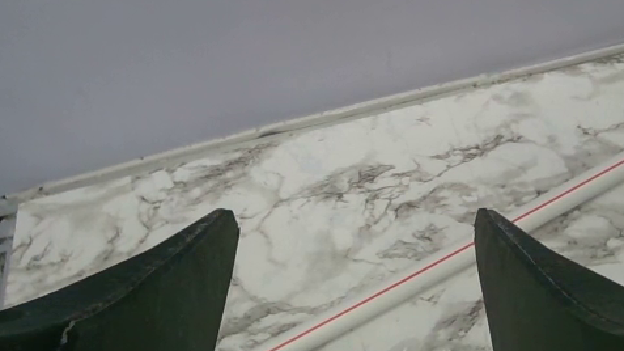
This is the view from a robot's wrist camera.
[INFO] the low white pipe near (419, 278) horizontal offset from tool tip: Right by 0.045 m
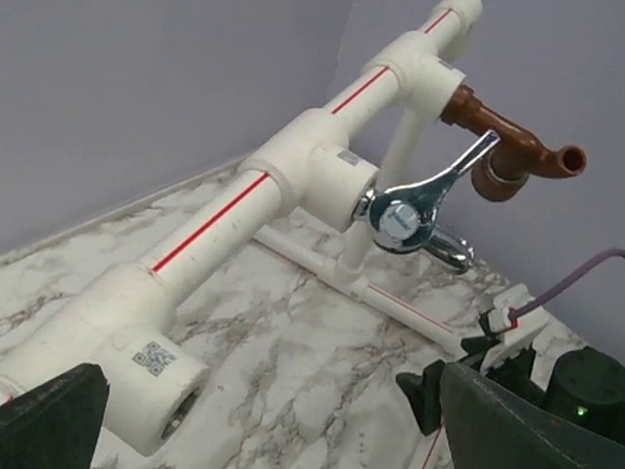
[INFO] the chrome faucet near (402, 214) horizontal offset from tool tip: Right by 0.051 m
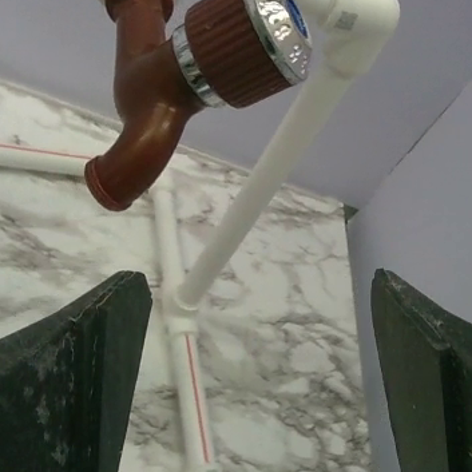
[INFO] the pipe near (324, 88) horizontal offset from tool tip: Right by 0.037 m
